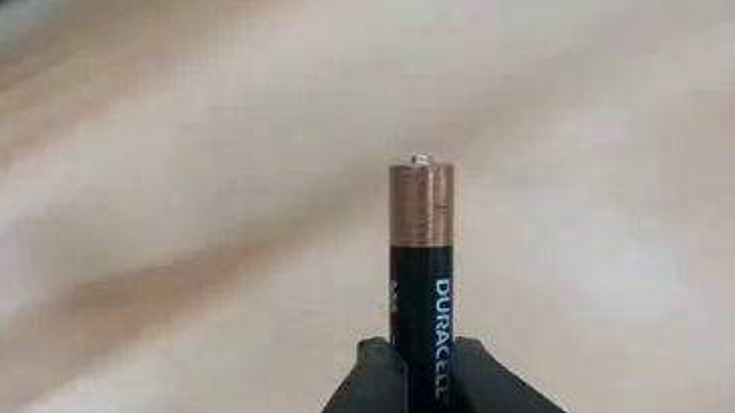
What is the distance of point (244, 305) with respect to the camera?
0.170m

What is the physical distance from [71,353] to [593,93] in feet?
0.508

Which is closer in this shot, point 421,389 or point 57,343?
point 421,389

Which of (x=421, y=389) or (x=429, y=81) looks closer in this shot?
(x=421, y=389)

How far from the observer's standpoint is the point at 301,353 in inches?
6.68

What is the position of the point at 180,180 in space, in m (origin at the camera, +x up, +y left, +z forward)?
(0.007, 0.049, 0.172)

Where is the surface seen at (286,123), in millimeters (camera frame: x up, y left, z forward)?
(21, 21, 175)

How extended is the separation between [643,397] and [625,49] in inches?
3.75

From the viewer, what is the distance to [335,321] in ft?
0.561

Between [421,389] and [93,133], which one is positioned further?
[93,133]

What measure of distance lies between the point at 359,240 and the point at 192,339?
0.051 meters

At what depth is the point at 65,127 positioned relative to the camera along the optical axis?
172mm

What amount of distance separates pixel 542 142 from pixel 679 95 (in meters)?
0.041

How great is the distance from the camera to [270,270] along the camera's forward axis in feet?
0.562

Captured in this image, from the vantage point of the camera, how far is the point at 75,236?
0.556 ft

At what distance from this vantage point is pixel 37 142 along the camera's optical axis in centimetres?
17.1

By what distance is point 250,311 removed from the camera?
0.170 m

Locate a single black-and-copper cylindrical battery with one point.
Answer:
(421, 289)
